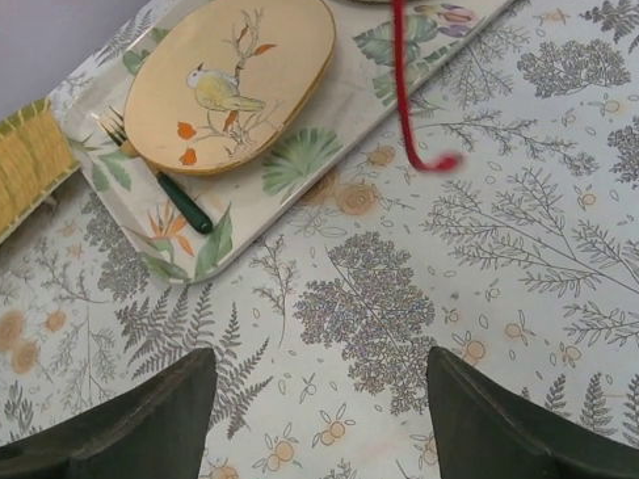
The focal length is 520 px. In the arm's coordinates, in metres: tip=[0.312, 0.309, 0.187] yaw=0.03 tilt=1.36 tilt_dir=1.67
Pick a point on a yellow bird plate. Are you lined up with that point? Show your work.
Yellow bird plate: at (232, 75)
Spot straight below the gripper: (426, 457)
Error right in the picture: about -0.136 m
Error up in the picture: about 0.330 m
Picture right, in the arm's axes = (cos(yaw), sin(yaw)) = (cos(0.03), sin(0.03)) = (1.000, 0.030)
Picture up, in the arm's axes = (-sin(yaw), cos(yaw)) = (-0.030, 1.000)
Move = error right * picture right + error up * picture up = -0.136 * (1.000, 0.030) + 0.330 * (-0.030, 1.000) = (-0.146, 0.326) m
Goal = tip + move = (0.312, 0.309) + (-0.146, 0.326) = (0.166, 0.635) m
Length of the move = sqrt((-0.146)^2 + 0.326^2) = 0.357 m
Lined up (within 0.02 m)? 0.357 >= 0.02, so no
